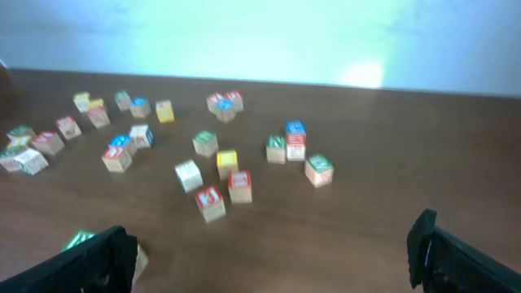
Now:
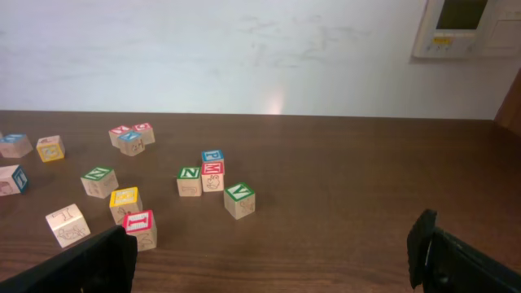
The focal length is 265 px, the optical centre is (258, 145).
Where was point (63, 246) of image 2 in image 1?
[186, 192]
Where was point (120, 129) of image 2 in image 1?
[216, 98]
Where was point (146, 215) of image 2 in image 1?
[245, 175]
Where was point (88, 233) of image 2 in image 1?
[202, 184]
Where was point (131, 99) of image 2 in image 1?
[221, 68]
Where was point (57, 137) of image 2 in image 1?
[169, 103]
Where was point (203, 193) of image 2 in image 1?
[287, 161]
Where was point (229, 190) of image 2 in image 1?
[311, 162]
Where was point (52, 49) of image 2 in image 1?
[160, 23]
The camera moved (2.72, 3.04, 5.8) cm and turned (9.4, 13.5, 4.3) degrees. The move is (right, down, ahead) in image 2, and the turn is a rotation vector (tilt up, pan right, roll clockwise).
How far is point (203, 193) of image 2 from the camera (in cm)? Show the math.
Same point in image 1: (287, 161)
Lens distortion: small
Without the rotation = (287, 161) rotated by (-9.4, -13.5, -4.3) degrees = (227, 206)
Shift in x = 227 - 203 = 24 px
Pixels from centre = 227 - 258 = -31 px
Depth = (focal length * move right - pixels from centre * move ahead) / shift = (265 * 2.72 - (-31) * 5.8) / 24 = (720.8 - (-179.8)) / 24 = 900.6 / 24 = 37.5 cm
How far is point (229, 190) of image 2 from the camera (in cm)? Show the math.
Same point in image 1: (311, 162)
Lens distortion: small
Without the rotation = (311, 162) rotated by (-9.4, -13.5, -4.3) degrees = (251, 204)
Shift in x = 251 - 229 = 22 px
Pixels from centre = 251 - 258 = -7 px
Depth = (focal length * move right - pixels from centre * move ahead) / shift = (265 * 2.72 - (-7) * 5.8) / 22 = (720.8 - (-40.6)) / 22 = 761.4 / 22 = 34.6 cm
